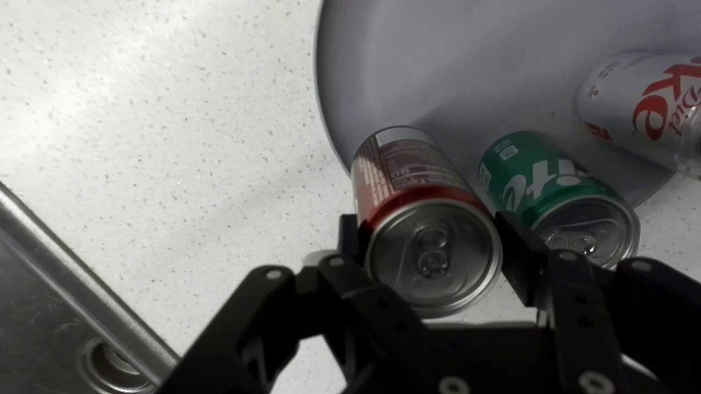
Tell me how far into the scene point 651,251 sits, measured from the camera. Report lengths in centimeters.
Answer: 31.2 cm.
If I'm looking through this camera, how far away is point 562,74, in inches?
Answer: Roughly 10.4 in.
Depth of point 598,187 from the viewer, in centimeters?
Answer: Somewhere near 19.0 cm.
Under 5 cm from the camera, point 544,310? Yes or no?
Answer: No.
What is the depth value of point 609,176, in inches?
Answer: Depth: 11.3 in.
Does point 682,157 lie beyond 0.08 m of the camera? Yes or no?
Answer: Yes.
